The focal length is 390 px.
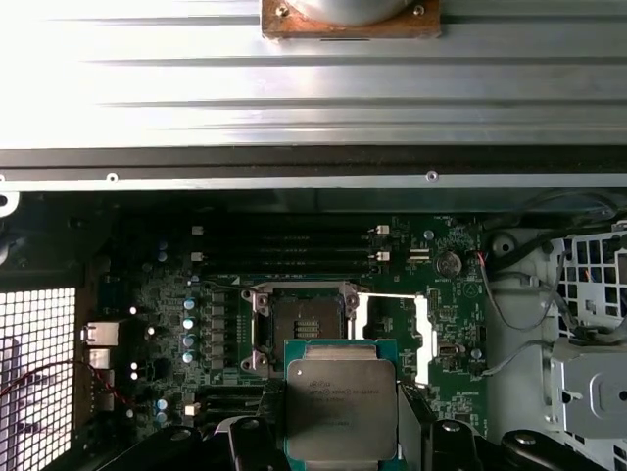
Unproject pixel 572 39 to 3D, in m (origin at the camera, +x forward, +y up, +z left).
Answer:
(0.344, 0.180, -0.232)

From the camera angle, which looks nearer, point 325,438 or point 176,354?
point 325,438

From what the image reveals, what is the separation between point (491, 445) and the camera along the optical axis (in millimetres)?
105

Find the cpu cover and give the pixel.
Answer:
(396, 334)

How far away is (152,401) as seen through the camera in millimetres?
303

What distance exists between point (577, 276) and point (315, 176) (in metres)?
0.24

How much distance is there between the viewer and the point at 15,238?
7.47 inches

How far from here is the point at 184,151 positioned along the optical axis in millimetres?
166

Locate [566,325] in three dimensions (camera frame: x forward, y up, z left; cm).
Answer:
(28.6, -6.3, -18.8)

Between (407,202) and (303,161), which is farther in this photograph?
(407,202)

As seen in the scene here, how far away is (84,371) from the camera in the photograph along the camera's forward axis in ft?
0.92

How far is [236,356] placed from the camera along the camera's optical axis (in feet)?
1.01

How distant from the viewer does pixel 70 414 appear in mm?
268

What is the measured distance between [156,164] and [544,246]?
1.024 feet

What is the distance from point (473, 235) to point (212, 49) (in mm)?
276

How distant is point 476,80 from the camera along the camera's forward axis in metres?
0.34

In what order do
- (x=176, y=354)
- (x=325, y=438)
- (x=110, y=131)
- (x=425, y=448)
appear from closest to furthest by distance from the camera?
(x=425, y=448) → (x=325, y=438) → (x=176, y=354) → (x=110, y=131)

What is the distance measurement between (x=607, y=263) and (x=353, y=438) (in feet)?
0.74
